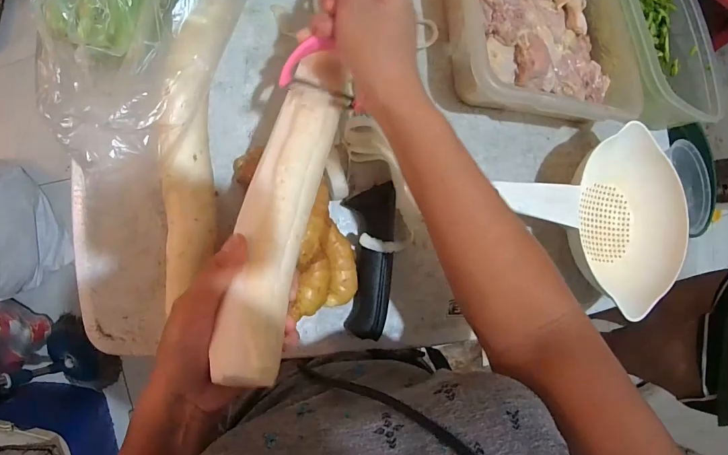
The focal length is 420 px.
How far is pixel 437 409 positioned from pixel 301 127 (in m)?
0.185

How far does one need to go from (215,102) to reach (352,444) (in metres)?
0.287

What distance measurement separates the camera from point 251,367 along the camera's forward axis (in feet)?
0.641

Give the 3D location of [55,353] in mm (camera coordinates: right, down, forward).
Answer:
(-779, 330, 812)

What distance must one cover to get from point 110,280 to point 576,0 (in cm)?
57.8

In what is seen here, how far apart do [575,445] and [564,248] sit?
0.283 meters

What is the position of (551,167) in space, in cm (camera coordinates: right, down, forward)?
(20.9, -6.5, 42.4)

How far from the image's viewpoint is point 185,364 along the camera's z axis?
0.207 m

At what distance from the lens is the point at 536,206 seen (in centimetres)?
33.0

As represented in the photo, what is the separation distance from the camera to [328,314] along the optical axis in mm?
349

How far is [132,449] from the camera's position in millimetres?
204

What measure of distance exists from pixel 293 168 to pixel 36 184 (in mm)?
999

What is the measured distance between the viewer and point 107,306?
0.293m

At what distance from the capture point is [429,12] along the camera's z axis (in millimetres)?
395

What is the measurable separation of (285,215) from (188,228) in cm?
9.0

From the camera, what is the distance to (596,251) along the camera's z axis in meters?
0.421

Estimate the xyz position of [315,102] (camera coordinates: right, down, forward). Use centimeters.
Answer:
(-3.1, -8.4, 26.8)

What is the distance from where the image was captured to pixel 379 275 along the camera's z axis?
33.8cm
